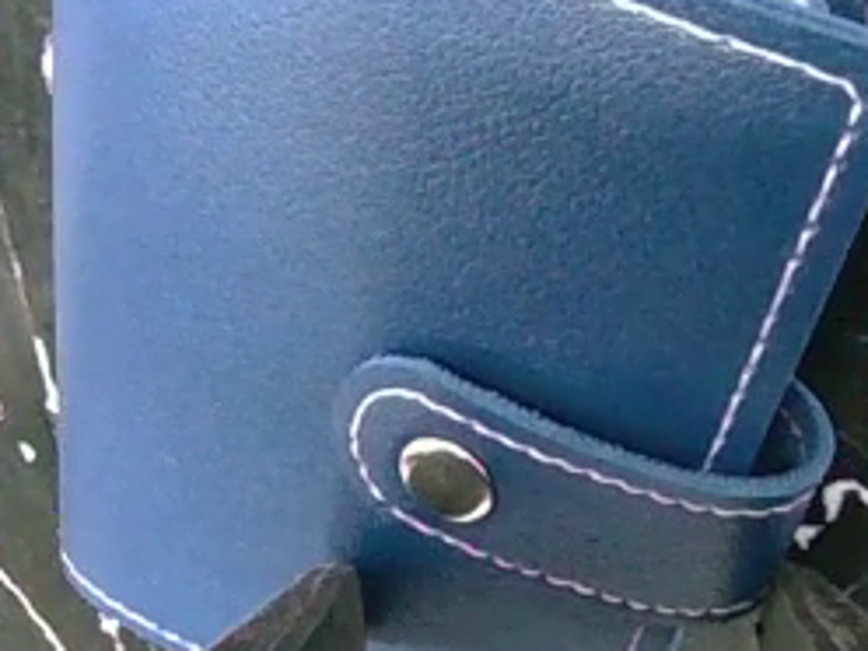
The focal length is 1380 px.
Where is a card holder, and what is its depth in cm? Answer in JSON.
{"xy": [481, 124], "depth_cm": 11.0}
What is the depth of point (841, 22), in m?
0.100
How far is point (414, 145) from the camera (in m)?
0.114
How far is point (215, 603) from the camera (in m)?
0.161
